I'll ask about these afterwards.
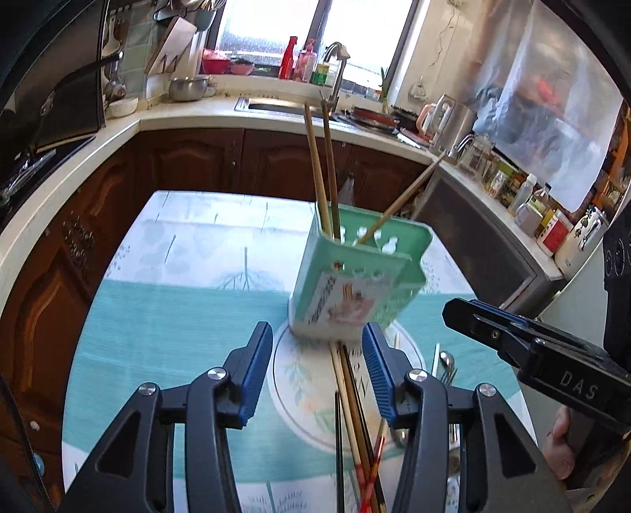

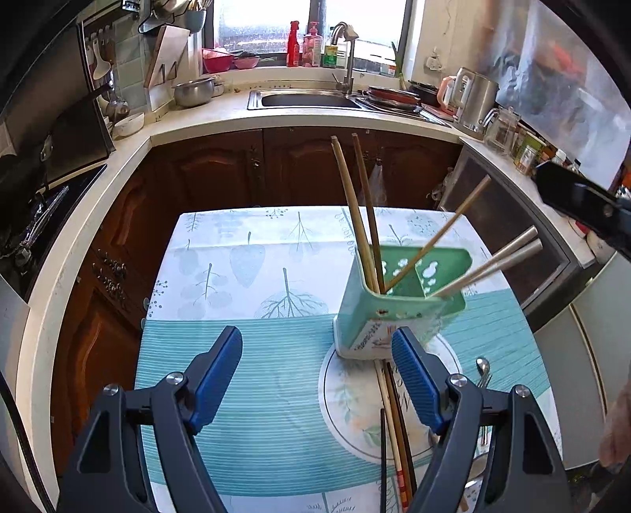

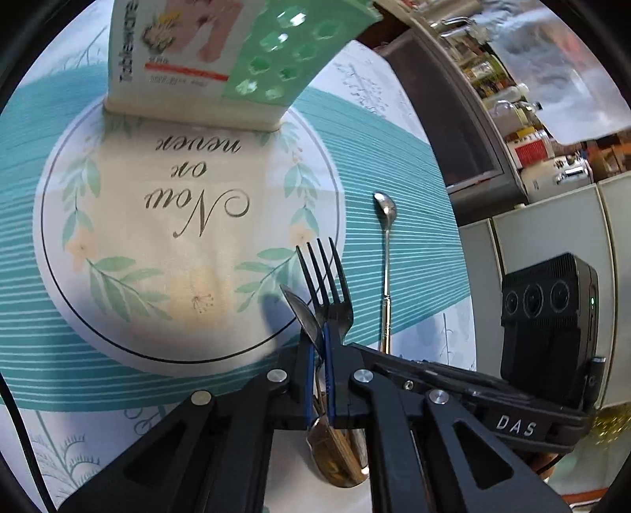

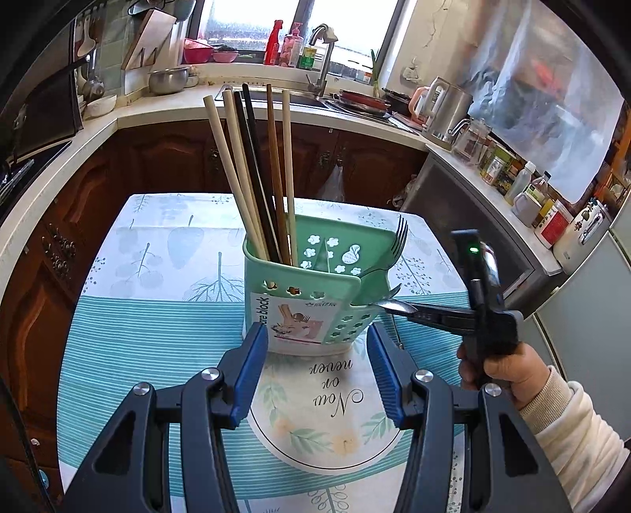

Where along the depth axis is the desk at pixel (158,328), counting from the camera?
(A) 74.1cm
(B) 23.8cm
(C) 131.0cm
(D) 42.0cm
(B) 23.8cm
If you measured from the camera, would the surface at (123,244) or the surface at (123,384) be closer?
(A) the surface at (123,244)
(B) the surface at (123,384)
(B) the surface at (123,384)
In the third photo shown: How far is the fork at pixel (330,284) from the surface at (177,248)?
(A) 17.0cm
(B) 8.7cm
(B) 8.7cm
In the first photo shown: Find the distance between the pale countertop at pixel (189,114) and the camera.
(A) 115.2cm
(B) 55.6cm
(B) 55.6cm
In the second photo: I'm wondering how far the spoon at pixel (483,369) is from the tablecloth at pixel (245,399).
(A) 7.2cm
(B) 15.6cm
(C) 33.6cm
(C) 33.6cm
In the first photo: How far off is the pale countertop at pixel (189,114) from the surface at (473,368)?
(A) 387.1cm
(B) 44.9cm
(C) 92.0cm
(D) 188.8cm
(C) 92.0cm
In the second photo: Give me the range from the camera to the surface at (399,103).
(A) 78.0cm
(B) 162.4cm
(A) 78.0cm
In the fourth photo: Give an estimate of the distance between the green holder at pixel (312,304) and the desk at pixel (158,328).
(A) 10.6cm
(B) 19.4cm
(B) 19.4cm
